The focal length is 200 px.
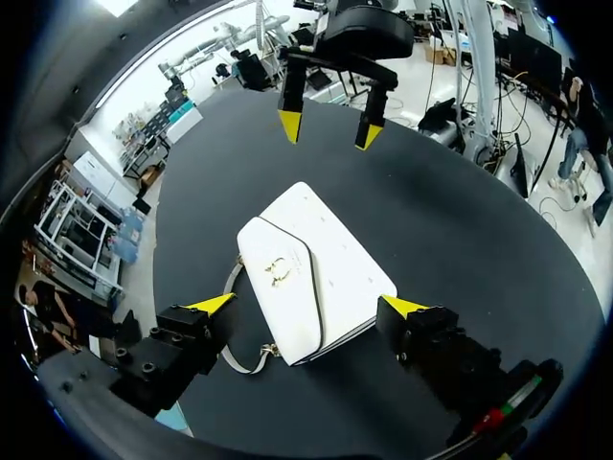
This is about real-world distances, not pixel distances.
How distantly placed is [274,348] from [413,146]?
1.332ft

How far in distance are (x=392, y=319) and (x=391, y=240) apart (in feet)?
0.596

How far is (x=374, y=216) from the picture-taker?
0.928 ft

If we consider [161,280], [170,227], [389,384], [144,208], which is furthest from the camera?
[144,208]

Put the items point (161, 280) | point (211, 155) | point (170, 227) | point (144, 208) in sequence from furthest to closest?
1. point (144, 208)
2. point (211, 155)
3. point (170, 227)
4. point (161, 280)

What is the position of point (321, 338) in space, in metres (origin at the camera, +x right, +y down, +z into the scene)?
(0.014, 0.106, 0.174)

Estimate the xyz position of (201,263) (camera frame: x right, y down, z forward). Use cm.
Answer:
(-21.5, 7.1, 37.4)

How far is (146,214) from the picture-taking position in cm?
308.5

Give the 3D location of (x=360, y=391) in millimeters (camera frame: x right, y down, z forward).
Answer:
(62, 185, 169)

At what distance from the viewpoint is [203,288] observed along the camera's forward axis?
0.336 metres

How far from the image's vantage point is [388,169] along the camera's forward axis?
31.7cm

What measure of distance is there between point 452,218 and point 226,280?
0.370 metres

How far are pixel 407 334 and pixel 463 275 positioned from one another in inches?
7.51

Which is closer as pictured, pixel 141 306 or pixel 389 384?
pixel 389 384

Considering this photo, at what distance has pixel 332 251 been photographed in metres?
0.218

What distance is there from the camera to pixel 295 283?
8.47 inches

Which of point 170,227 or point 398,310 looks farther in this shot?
point 170,227

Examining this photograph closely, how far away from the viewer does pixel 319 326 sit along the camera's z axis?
0.181 meters

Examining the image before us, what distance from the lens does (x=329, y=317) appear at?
7.23 inches

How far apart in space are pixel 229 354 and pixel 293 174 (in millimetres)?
346

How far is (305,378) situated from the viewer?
199mm

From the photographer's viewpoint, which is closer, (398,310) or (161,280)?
(398,310)

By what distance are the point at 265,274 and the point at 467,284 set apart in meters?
0.252
